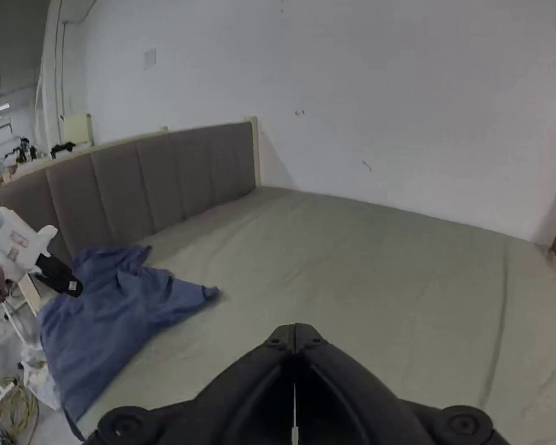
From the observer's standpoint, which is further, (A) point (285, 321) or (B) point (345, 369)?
(A) point (285, 321)

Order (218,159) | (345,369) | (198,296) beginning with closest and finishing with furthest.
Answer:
1. (345,369)
2. (198,296)
3. (218,159)

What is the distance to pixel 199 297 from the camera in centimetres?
50.6

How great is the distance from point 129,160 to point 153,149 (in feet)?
0.325

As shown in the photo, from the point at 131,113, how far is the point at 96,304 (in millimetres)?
2252

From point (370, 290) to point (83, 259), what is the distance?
0.809m

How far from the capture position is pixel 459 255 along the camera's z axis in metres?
0.600

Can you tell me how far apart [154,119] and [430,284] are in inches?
85.35

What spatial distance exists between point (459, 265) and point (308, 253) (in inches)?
17.72

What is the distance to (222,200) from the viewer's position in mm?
1117

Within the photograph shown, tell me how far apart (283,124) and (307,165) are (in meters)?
0.238

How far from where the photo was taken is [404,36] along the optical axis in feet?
2.203

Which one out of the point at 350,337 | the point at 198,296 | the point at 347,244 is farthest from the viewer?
the point at 347,244

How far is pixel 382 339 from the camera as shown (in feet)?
1.262

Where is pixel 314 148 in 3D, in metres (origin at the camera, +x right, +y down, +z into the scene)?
(0.170, -0.350, 1.100)

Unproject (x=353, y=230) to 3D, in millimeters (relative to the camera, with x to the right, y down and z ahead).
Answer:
(255, 26, 792)

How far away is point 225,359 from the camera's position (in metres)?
0.375

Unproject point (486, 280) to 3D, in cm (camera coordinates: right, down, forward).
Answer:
(56.7, 15.6, 48.3)

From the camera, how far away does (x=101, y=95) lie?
92.43 inches

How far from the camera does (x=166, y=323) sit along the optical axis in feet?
1.473

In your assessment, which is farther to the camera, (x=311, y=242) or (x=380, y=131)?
(x=380, y=131)

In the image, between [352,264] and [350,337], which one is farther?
[352,264]

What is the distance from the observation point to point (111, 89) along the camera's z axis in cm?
211.6
